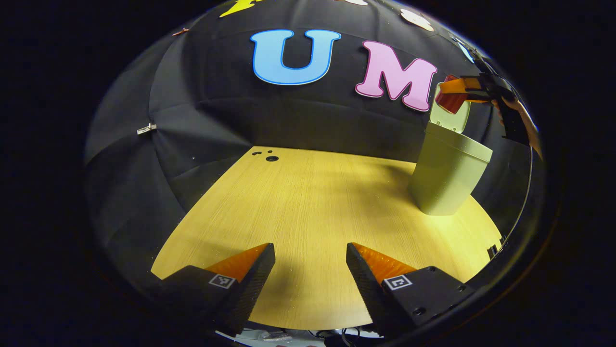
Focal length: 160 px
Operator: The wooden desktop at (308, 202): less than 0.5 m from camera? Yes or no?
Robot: Yes
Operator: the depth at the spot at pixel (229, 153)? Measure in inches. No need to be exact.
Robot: 26 in
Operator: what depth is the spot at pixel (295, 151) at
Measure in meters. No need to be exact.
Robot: 0.71 m
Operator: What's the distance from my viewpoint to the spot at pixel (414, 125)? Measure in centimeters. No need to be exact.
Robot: 52 cm
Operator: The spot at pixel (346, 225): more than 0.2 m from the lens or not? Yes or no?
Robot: Yes
